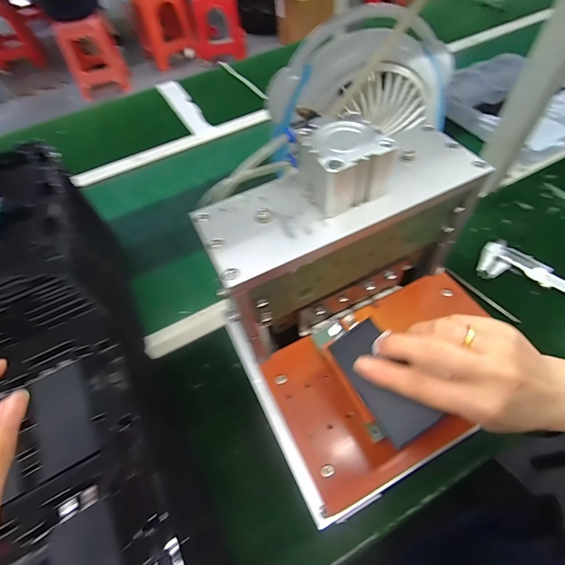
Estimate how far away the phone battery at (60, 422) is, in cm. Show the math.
Edges: (47, 374), (68, 468)
Real size: about 7.9 cm
Size in the image = sqrt((68 - 47)^2 + (468 - 374)^2) = 96 px
Focal length: about 330 px
Distance from the camera = focal length * real size / size in the image = 330 * 7.9 / 96 = 27.2 cm
